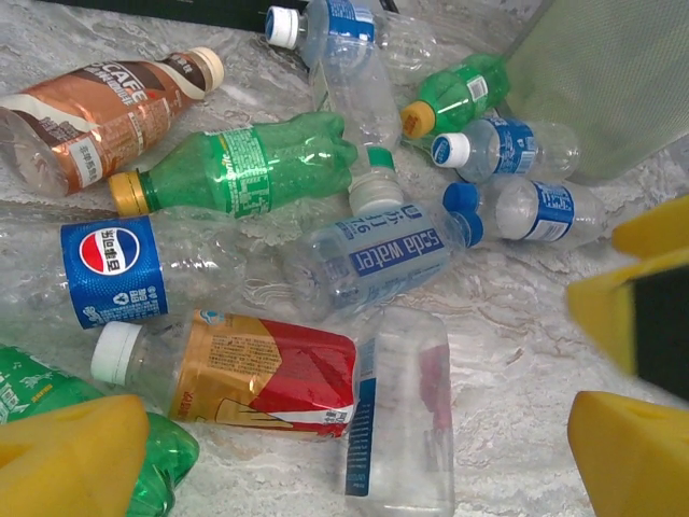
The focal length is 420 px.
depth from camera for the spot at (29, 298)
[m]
0.191m.
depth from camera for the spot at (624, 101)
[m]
0.403m.
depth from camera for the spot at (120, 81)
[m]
0.252m.
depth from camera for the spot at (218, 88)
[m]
0.354m.
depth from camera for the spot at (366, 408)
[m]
0.247m.
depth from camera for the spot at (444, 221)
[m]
0.308m.
